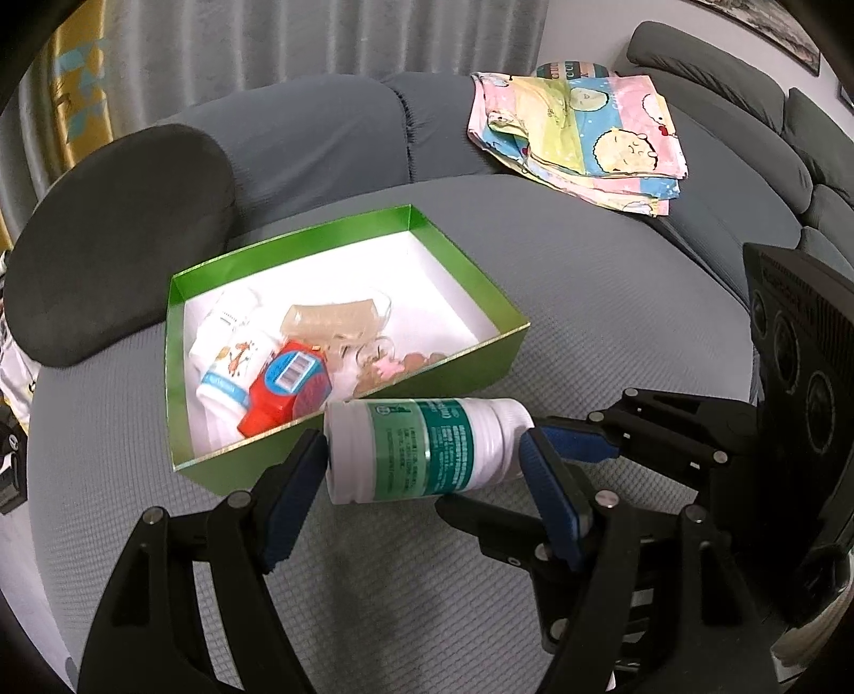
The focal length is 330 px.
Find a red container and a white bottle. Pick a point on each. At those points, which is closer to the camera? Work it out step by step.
Red container: pixel (288, 385), depth ≈ 20.9 cm
White bottle: pixel (427, 448), depth ≈ 10.4 cm
Compare the depths: 10.4 < 20.9
Closer to the camera: white bottle
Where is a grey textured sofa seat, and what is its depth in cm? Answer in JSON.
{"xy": [587, 298], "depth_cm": 38.1}
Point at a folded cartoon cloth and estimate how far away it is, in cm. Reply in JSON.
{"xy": [577, 133], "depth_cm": 63.6}
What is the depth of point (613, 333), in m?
0.345
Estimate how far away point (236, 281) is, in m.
0.285
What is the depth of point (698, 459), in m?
0.089
